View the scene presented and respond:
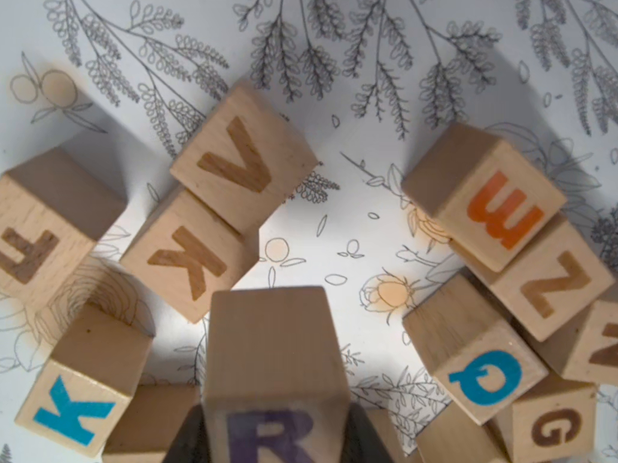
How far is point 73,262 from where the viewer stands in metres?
0.11

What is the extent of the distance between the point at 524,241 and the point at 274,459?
0.09 metres

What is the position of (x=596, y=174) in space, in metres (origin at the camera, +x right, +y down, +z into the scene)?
(0.105, -0.021, 0.158)

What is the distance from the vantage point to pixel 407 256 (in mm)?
161

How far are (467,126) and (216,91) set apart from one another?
0.08 meters

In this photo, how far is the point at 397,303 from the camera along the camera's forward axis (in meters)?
0.17

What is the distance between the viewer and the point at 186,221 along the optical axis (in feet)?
0.37

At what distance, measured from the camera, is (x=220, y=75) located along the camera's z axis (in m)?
0.13

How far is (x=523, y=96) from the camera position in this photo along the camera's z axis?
0.14 m

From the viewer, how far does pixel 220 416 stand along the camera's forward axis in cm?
8.1

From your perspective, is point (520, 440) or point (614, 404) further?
point (614, 404)

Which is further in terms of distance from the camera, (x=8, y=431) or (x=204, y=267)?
(x=8, y=431)

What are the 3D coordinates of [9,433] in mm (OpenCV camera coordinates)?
(-129, 80, 168)

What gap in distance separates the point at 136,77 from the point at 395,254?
11.1 centimetres

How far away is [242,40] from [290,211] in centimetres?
5.8

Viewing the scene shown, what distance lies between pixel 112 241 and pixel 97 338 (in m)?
0.03

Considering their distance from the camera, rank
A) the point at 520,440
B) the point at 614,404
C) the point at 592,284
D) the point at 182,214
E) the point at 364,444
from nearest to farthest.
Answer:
the point at 364,444, the point at 182,214, the point at 592,284, the point at 520,440, the point at 614,404

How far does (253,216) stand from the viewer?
114 millimetres

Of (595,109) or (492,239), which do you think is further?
(595,109)

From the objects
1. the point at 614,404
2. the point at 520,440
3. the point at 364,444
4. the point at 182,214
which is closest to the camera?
the point at 364,444

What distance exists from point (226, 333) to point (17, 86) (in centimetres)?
10.3

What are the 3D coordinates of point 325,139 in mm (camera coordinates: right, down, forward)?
(5, -31, 139)

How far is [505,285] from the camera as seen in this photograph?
5.29 inches
